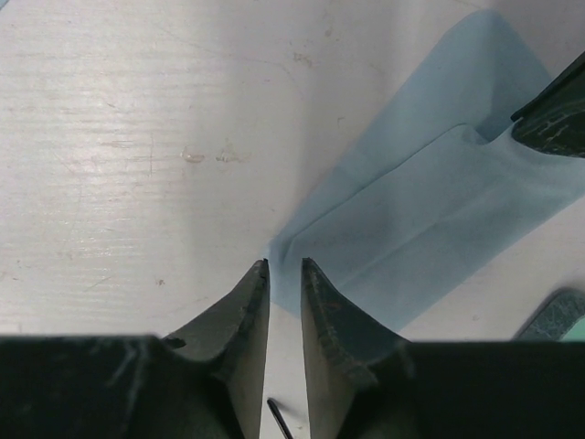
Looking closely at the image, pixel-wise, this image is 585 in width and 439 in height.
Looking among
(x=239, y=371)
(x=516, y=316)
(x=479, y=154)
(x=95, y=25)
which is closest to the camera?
(x=239, y=371)

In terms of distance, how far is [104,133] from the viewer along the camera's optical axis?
0.456ft

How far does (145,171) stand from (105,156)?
0.015 meters

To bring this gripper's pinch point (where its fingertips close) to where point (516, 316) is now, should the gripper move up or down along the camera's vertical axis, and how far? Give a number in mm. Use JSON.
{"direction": "down", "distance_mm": 26}

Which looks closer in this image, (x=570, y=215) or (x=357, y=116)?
(x=357, y=116)

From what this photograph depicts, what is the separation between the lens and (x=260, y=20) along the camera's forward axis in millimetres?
128

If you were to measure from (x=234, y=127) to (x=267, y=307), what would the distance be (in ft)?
0.210

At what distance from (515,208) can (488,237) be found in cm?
1.5

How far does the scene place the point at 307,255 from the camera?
16.3 cm

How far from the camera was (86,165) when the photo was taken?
14.3 centimetres

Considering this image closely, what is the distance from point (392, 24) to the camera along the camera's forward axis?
0.131 metres

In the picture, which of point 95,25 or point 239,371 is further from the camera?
point 95,25

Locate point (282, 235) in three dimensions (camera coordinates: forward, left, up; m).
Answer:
(0.159, 0.004, -0.006)

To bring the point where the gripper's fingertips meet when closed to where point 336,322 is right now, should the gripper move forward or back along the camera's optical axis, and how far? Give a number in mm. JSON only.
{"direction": "back", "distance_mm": 63}

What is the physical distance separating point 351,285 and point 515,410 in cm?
14.1

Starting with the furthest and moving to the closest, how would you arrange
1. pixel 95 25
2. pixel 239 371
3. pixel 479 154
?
pixel 479 154
pixel 95 25
pixel 239 371

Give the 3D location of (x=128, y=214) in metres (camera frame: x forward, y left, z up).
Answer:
(0.151, 0.063, 0.002)

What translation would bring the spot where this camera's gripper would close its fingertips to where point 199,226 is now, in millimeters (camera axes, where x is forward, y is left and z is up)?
(6, 33, 16)

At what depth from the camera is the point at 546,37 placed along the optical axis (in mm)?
135

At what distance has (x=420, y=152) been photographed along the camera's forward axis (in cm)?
14.8

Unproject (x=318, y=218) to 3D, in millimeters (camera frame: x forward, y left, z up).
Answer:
(157, -10, 0)

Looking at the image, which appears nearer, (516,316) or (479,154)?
(479,154)

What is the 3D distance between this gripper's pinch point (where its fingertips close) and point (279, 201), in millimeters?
26

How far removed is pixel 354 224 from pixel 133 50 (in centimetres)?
10.1

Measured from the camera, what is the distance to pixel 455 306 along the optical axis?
17.8 cm

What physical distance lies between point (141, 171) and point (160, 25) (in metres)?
0.050

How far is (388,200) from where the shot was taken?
155 millimetres
